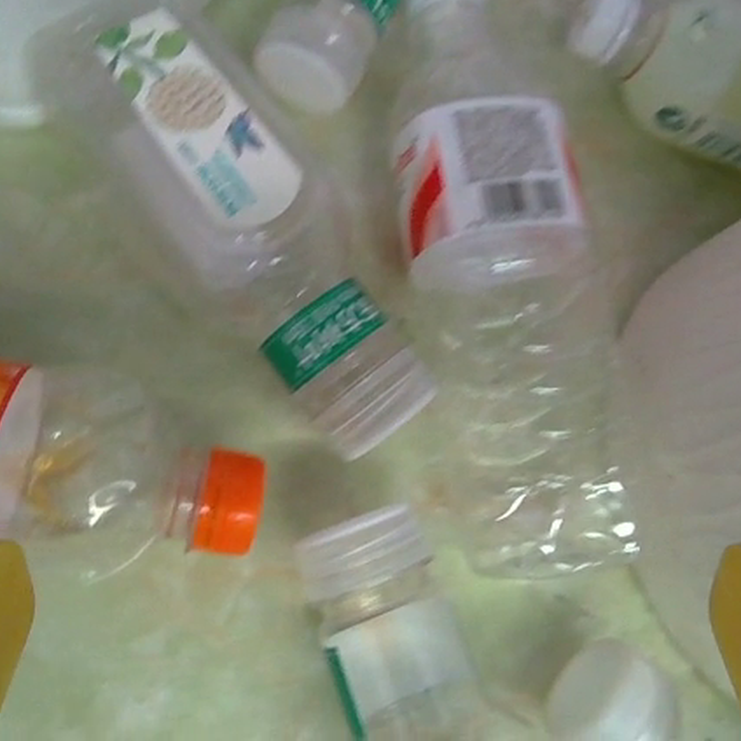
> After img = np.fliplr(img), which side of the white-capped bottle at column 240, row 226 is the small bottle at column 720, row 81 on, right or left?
left
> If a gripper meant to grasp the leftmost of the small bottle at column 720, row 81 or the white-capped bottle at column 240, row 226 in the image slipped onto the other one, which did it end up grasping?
the small bottle
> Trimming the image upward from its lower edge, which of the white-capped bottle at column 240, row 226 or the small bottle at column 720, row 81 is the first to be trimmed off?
the white-capped bottle
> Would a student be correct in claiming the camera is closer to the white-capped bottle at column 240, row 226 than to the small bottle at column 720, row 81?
yes
